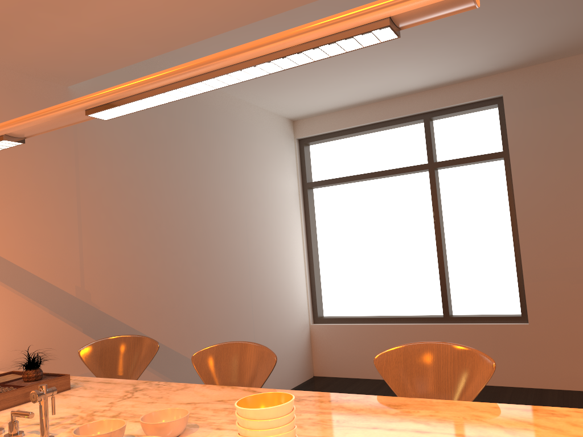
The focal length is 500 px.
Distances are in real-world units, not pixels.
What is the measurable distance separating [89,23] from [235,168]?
2474mm

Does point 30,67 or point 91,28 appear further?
point 30,67

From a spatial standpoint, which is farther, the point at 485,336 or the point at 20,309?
the point at 485,336

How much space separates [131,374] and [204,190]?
2.08 metres

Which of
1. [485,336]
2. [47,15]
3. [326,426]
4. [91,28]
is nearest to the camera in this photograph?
[326,426]

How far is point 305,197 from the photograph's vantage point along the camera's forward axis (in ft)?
19.7

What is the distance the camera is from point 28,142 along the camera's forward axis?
2.97 m

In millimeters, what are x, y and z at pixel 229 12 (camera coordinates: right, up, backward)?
(-300, 1001, -2455)

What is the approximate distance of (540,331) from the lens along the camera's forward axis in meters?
4.66

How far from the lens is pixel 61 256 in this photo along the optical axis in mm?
3084

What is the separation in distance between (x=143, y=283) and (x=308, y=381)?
2666 millimetres

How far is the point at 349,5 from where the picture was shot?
332 cm

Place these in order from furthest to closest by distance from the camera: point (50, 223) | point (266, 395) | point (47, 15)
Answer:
1. point (50, 223)
2. point (47, 15)
3. point (266, 395)

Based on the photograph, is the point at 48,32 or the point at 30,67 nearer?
the point at 48,32

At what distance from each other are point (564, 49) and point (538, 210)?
144 centimetres

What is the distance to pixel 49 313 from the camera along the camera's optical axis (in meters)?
2.98

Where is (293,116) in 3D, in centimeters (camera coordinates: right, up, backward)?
(2, 118, -582)

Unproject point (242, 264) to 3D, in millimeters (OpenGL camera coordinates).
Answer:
(-465, -438, -4769)

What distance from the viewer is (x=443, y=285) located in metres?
5.19

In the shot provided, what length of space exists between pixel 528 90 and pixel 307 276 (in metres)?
3.01

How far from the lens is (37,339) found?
9.49 feet

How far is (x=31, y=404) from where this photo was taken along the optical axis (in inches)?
74.5

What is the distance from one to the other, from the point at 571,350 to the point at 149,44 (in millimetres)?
4302
